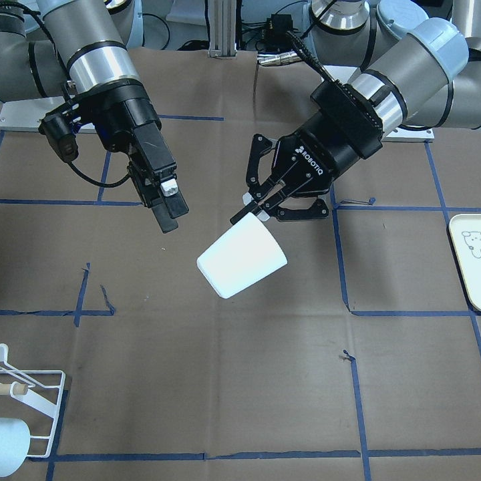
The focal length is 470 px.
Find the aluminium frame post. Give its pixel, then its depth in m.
(222, 13), 1.090 m
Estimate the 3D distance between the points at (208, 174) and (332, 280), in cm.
35.0
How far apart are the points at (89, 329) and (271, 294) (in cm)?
33.5
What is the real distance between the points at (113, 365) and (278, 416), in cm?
29.4
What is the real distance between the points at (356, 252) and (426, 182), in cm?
25.4
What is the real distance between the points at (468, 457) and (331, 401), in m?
0.233
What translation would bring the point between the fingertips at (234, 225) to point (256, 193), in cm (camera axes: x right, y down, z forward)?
2.5, -3.6, -1.0
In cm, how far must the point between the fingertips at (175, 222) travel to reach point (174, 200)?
5.8
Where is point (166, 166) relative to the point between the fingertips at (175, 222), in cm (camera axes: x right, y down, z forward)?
0.2, -5.7, -6.7
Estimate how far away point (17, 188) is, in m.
0.967
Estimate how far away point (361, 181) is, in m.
1.028
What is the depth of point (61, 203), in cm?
95.4
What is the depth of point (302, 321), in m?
0.856
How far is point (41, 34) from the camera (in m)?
0.911
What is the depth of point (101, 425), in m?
0.748
